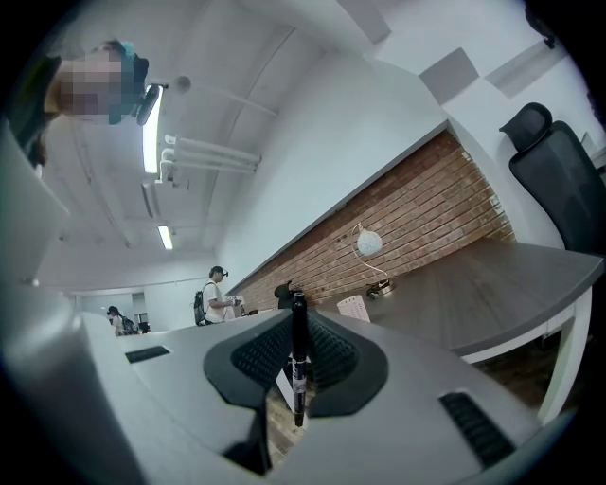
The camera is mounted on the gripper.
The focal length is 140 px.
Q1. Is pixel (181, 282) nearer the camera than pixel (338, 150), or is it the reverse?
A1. Pixel (338, 150)

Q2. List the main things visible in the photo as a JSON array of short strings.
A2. ["pen", "gripper", "table", "office chair", "brick wall", "lamp", "ceiling lights", "pipes", "people", "backpack"]

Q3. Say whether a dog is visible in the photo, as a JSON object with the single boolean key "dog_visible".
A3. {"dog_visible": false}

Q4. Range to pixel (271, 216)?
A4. 1.77 metres

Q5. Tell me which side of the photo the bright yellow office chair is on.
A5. The right side, but the chair is black.

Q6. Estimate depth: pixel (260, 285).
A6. 2.41 metres

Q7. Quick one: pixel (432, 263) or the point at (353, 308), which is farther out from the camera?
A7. Pixel (432, 263)

